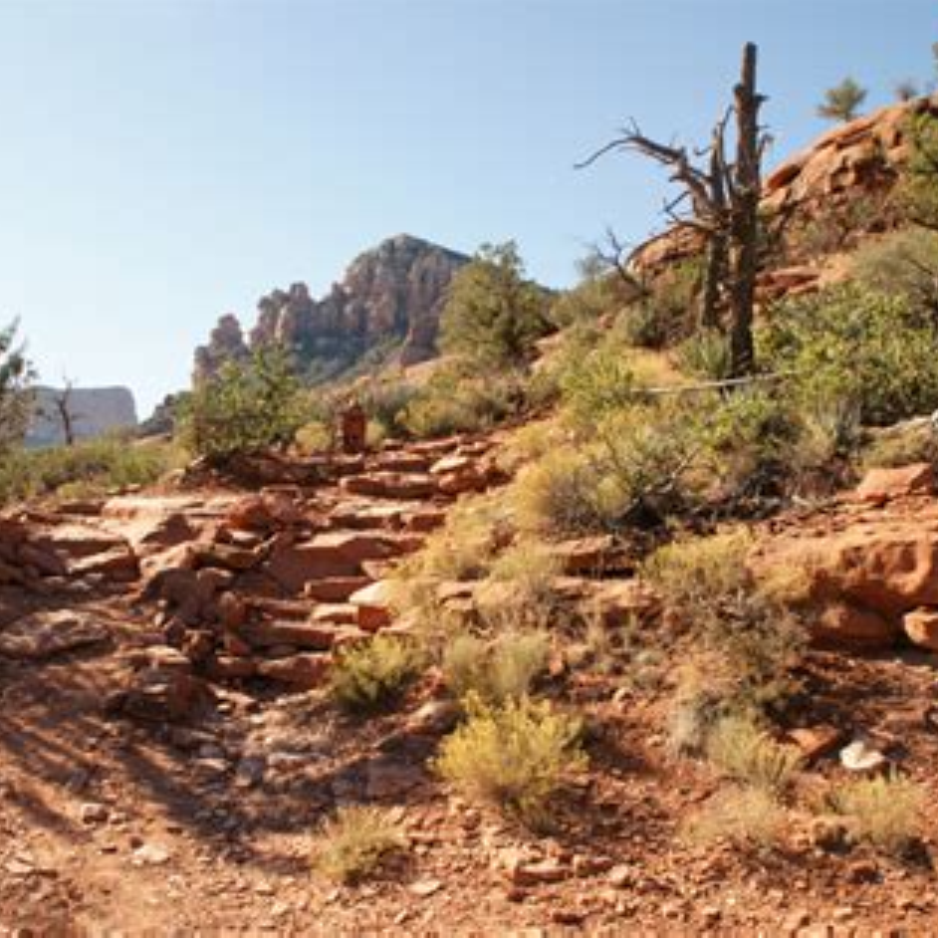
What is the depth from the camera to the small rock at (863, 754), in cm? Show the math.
Edges: (838, 756), (886, 756)
Actual size parallel to the image plane ≈ 25.9 cm
Apparent size = 886 - 838 = 48 px
Focal length ≈ 850 px
Depth = focal length × actual size / apparent size = 850 × 25.9 / 48 = 458.6 cm
